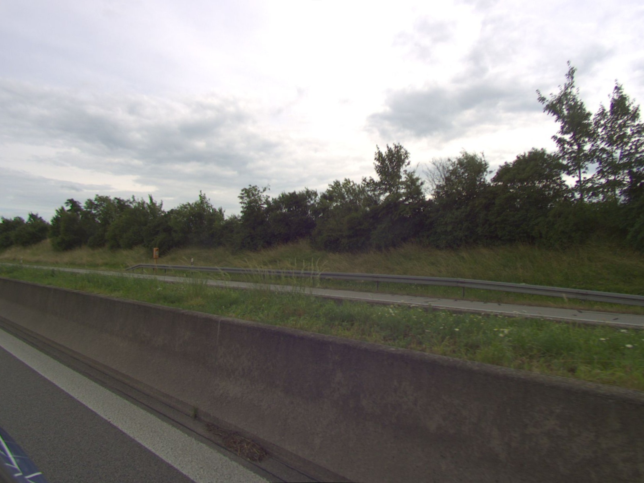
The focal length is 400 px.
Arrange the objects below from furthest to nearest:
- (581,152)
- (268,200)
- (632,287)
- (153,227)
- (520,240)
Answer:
(153,227), (268,200), (520,240), (581,152), (632,287)

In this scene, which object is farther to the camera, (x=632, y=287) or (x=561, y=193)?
(x=561, y=193)

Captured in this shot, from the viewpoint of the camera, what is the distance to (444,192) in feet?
80.3

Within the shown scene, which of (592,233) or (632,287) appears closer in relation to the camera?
(632,287)

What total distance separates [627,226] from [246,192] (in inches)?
1028

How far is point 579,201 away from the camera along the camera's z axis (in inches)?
774

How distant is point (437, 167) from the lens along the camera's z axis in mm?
25054

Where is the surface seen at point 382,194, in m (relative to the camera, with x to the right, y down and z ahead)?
(4.20, -3.13, 27.64)

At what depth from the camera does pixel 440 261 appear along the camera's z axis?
2178cm

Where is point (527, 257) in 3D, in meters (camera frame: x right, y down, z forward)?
(9.78, 0.73, 19.22)

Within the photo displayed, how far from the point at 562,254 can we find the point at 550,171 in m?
4.28

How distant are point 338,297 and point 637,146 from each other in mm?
14685

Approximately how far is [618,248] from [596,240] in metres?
0.96

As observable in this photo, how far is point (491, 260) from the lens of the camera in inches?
796

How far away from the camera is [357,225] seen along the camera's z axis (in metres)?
25.8

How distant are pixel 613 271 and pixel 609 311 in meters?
5.25

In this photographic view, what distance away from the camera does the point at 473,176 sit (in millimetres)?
22396

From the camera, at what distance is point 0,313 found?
340 inches

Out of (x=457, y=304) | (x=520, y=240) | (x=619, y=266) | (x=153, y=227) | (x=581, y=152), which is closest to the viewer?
(x=457, y=304)

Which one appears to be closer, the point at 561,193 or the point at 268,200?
the point at 561,193

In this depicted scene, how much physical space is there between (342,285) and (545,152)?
494 inches

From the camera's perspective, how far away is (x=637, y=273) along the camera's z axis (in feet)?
51.8

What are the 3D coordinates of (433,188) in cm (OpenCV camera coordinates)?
(707, -326, 2558)
